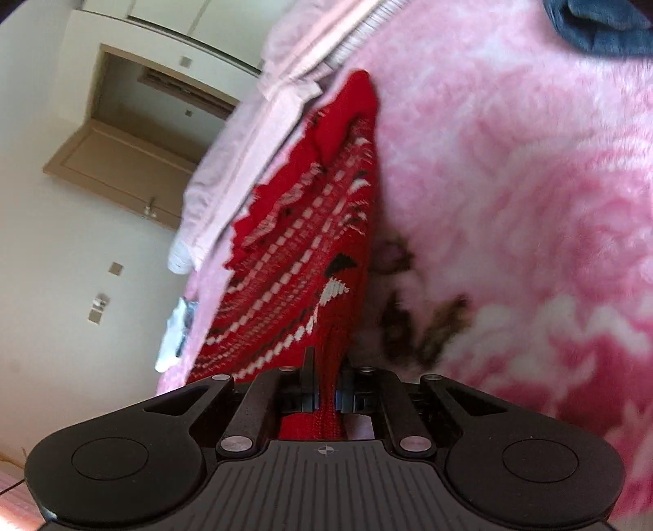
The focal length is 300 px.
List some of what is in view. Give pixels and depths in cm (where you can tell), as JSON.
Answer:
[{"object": "dark blue garment", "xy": [600, 29]}, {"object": "blanket", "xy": [509, 184], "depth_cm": 15.9}, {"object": "doorway", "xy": [122, 163], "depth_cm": 209.3}]

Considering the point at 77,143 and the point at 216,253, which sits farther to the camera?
the point at 77,143

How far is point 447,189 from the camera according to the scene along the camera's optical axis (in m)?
0.209

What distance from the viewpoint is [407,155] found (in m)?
0.271

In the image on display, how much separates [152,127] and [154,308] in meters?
2.446

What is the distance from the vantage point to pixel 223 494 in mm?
41

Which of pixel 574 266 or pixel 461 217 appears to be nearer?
pixel 574 266

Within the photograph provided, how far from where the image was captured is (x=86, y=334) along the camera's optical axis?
1557 mm

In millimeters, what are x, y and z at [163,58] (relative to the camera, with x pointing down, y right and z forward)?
(-1773, -1239, 1660)

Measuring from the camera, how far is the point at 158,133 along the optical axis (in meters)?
2.939

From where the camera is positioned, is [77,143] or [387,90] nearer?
[387,90]

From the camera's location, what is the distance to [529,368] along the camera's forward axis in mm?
112

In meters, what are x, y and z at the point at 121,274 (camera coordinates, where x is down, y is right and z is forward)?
(-0.053, -1.460, 1.867)

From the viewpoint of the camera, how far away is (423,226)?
21.9cm

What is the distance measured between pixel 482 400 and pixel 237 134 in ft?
2.849

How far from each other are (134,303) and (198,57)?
75.91 inches

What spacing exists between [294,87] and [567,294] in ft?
2.296

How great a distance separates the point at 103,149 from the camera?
200.1 cm
